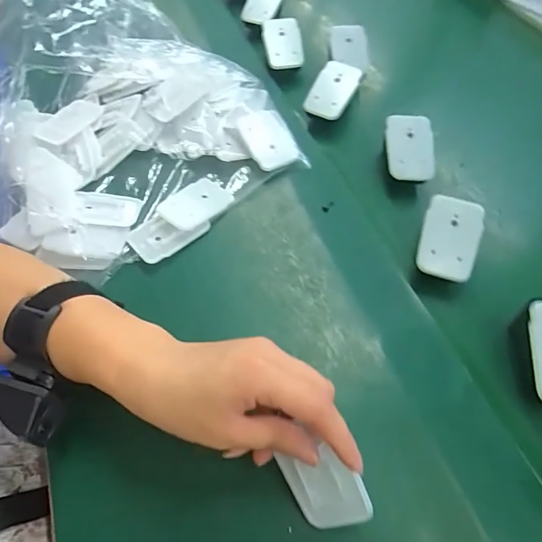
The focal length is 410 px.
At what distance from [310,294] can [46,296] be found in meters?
0.195

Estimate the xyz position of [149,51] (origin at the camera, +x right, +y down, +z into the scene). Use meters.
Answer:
(-0.120, -0.215, 0.390)

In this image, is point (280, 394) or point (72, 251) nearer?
point (280, 394)

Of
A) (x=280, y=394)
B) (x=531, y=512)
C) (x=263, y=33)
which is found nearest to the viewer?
(x=280, y=394)

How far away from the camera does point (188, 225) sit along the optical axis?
0.363 metres

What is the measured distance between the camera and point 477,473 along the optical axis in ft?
0.950

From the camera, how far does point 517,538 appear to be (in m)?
0.276

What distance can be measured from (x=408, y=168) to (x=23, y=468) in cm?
42.8

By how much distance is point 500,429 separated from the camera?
29.6 centimetres

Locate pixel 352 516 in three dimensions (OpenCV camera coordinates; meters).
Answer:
(0.048, 0.145, 0.249)

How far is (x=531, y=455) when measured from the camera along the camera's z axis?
28.8 cm

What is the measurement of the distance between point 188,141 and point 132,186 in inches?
2.81

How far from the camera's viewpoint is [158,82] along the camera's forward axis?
0.425 meters

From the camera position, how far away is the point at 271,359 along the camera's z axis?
0.228 metres

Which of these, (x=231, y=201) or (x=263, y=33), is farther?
(x=263, y=33)

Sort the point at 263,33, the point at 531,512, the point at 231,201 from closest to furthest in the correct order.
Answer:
the point at 531,512 < the point at 231,201 < the point at 263,33

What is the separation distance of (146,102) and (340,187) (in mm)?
223

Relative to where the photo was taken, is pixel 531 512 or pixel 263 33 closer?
pixel 531 512

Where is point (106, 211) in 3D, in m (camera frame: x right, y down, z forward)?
(-0.152, -0.055, 0.370)

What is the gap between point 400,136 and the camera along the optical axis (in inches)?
15.55

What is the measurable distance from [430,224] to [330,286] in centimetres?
9.7

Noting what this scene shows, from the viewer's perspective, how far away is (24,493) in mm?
311

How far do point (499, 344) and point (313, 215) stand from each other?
0.183 meters
